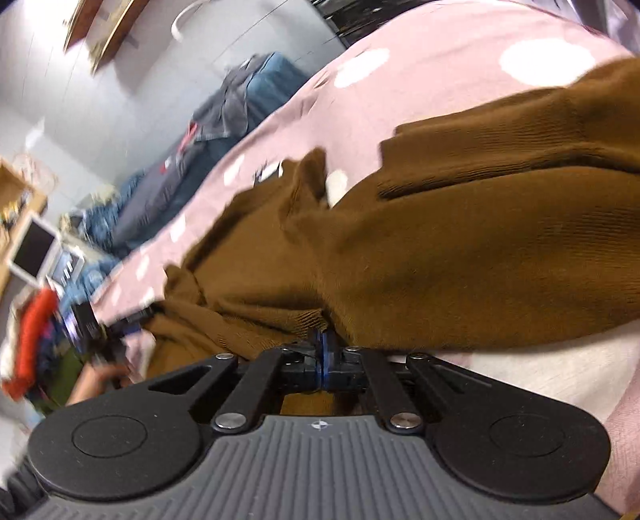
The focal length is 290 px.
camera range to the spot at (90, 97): 1448 millimetres
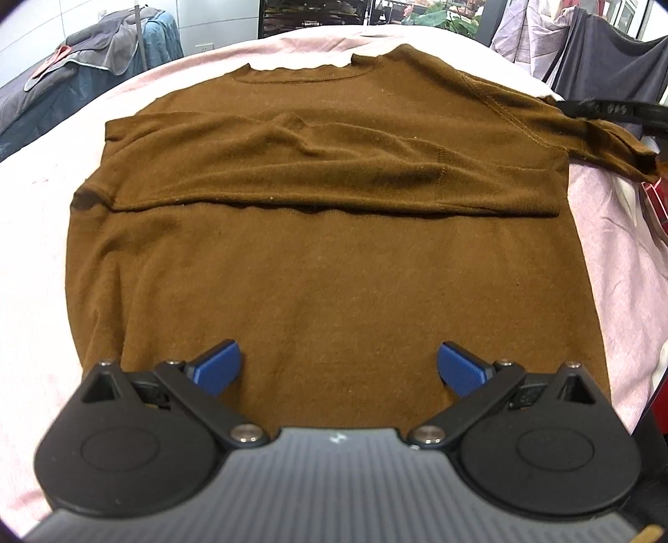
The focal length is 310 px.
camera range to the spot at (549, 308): 164 millimetres
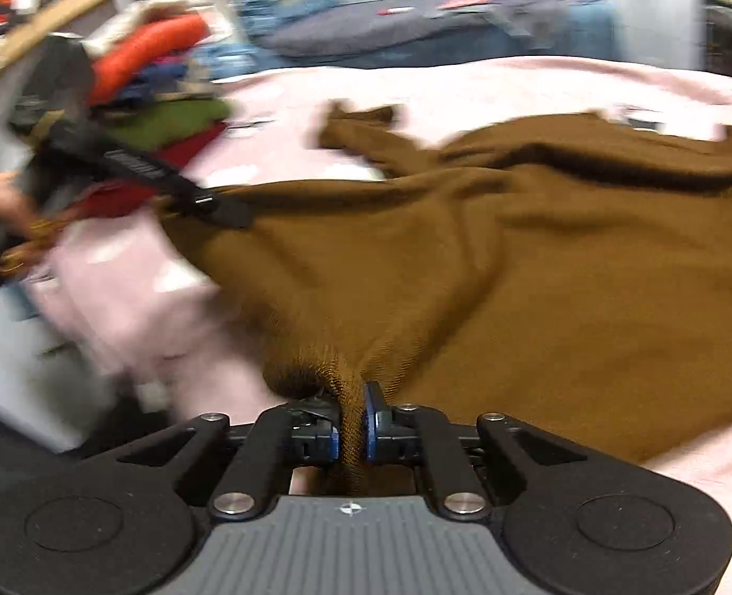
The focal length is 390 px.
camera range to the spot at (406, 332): 170 millimetres
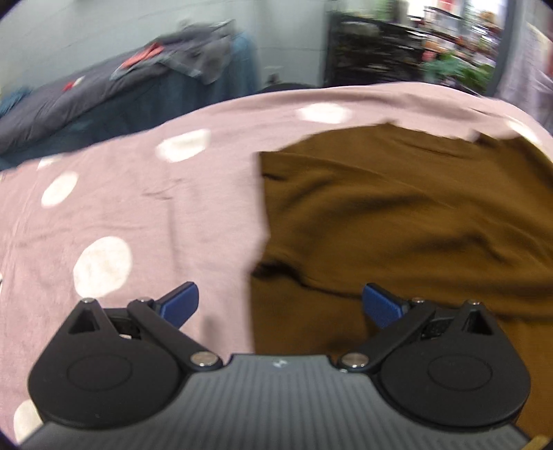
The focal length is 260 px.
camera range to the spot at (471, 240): 175 millimetres
